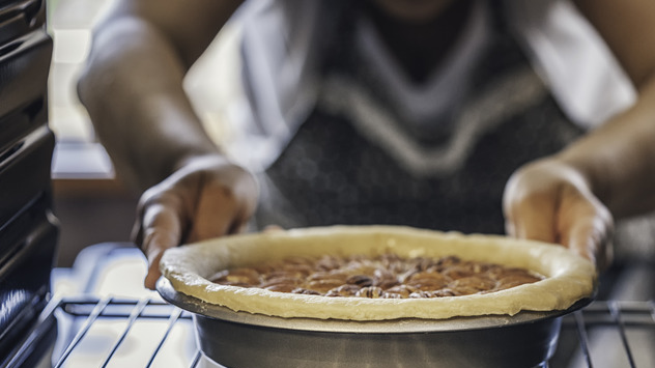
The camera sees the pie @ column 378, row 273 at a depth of 0.784 meters.
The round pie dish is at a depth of 0.652 meters.
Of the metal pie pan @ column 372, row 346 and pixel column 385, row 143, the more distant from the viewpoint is pixel column 385, row 143.
